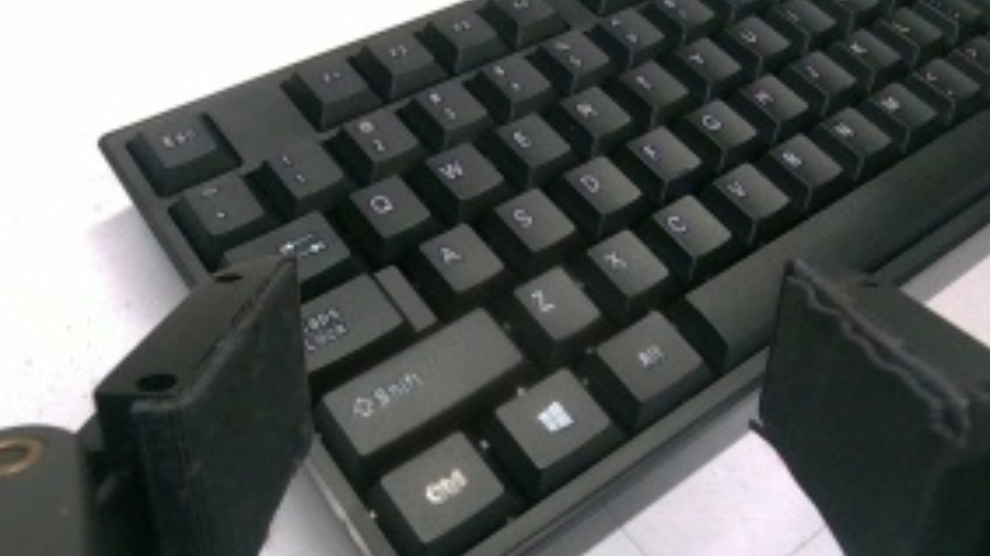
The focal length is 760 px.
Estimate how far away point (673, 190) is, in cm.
17.0
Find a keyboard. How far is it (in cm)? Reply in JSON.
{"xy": [540, 176], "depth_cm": 16.8}
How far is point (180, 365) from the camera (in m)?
0.079
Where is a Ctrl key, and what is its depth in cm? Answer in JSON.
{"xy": [442, 498], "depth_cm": 12.7}
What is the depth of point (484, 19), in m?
0.198
